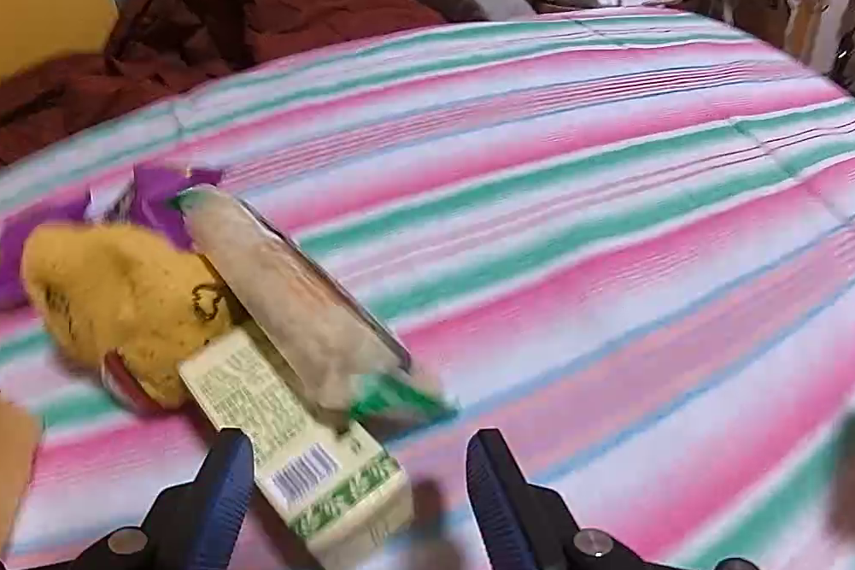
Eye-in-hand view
Prompt: If the image is rotated 180 degrees, which side of the yellow plush toy does the long wrapped packet near column 298, row 302 end up on: left or right?
A. left
B. right
Response: A

Prompt: Which side of the yellow plush toy, right or left in the camera view, faces away from the long wrapped packet near column 298, row 302?
A. right
B. left
Response: B

